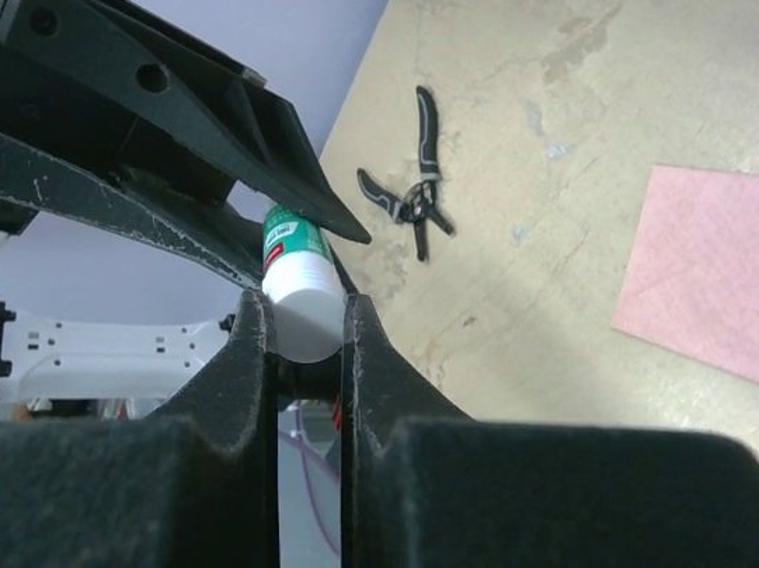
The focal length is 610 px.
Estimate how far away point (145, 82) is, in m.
0.186
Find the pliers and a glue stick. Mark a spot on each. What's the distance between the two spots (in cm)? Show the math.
Pliers: pixel (414, 211), depth ≈ 59.2 cm
Glue stick: pixel (302, 284), depth ≈ 14.0 cm
Offset in the image plane ≈ 10.3 cm
Depth offset = 59.2 − 14.0 = 45.2 cm
Distance = √(offset in the image plane² + depth offset²) = √(10.3² + 45.2²) = 46.4 cm
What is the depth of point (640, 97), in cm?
40.9
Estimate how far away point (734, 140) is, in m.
0.353
